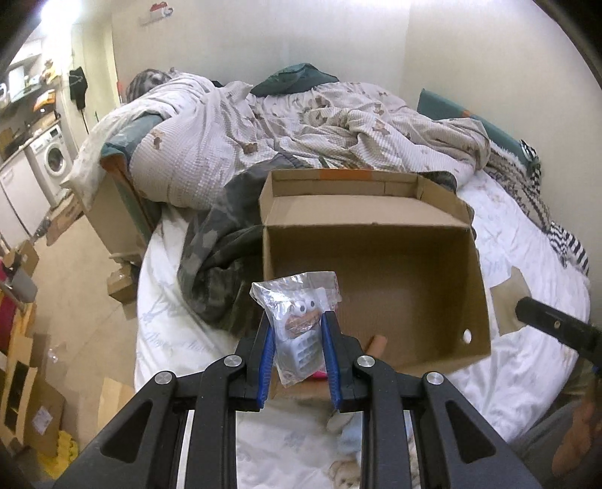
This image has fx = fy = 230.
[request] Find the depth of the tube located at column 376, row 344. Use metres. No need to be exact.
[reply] Close to 0.30 m.
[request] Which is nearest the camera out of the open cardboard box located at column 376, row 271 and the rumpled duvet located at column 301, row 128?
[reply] The closer one is the open cardboard box.
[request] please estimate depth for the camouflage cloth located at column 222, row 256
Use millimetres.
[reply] The depth is 338 mm.
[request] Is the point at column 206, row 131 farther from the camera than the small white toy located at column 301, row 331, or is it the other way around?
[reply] That would be the point at column 206, row 131.
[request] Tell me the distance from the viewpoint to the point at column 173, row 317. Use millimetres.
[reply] About 324 mm from the camera.
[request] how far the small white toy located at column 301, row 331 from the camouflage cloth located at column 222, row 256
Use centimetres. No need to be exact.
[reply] Around 26 cm, point to point.
